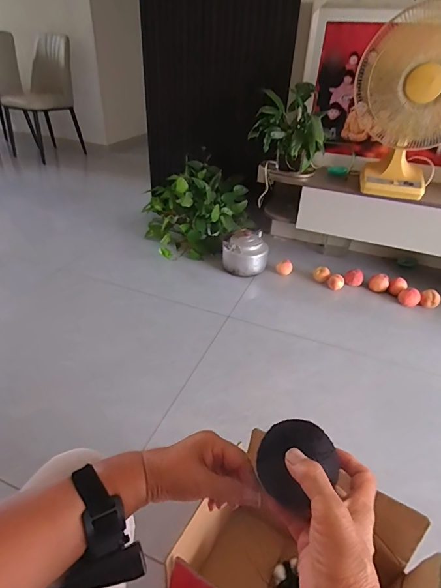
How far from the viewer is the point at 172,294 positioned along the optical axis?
1.519 meters

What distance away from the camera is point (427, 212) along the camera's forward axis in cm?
135.3

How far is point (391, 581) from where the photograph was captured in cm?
61.6

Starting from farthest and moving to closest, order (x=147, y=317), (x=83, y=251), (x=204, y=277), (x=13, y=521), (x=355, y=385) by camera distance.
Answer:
(x=83, y=251)
(x=204, y=277)
(x=147, y=317)
(x=355, y=385)
(x=13, y=521)

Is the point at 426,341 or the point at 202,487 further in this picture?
the point at 426,341

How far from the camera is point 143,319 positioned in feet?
4.643

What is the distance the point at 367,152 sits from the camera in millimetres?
1612

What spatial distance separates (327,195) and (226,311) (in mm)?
625

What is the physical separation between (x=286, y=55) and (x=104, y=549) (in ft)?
5.935

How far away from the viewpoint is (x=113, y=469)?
37.3 cm

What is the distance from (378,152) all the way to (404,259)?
50.0cm

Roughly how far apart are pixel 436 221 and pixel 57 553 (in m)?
1.490

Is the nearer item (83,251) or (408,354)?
(408,354)

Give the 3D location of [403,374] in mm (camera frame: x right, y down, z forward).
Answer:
(599, 264, 1193)

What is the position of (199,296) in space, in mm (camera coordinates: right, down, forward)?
(-84, 12, 1482)

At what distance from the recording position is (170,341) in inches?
51.19

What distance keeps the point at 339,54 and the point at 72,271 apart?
142.4cm

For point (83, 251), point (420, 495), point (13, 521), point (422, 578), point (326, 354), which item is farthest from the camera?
point (83, 251)

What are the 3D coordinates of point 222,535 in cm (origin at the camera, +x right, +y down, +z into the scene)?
(0.5, 48.0, 72.3)

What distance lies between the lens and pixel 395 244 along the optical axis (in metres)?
1.469

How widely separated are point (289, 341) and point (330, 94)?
41.56 inches

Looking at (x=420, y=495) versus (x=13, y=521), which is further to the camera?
(x=420, y=495)

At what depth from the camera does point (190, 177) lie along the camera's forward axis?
5.818ft
